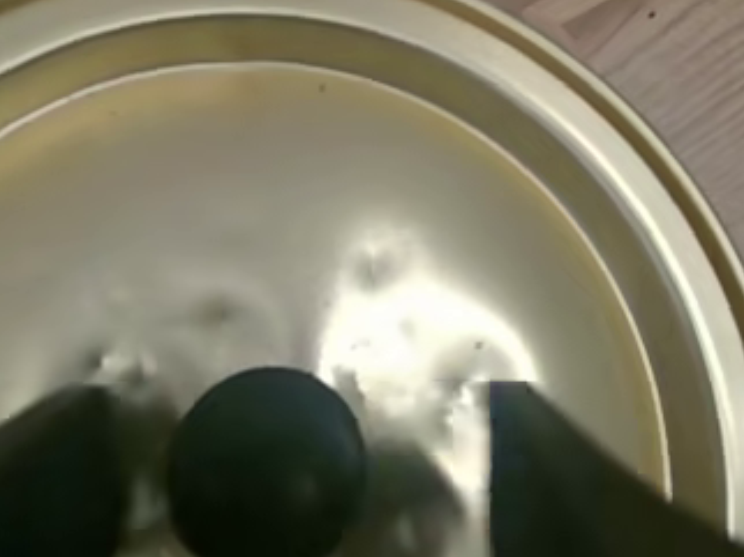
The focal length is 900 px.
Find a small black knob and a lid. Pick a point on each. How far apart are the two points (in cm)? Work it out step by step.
Small black knob: pixel (269, 461), depth: about 10.5 cm
Lid: pixel (151, 174), depth: about 14.3 cm
Gap across the image: about 4.2 cm
Depth gap = 14.3 - 10.5 = 3.8 cm
Distance = sqrt(gap across the image^2 + depth gap^2) = sqrt(4.2^2 + 3.8^2) = 5.7 cm
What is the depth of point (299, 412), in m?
0.107
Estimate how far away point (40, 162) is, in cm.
14.1
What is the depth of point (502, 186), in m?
0.153
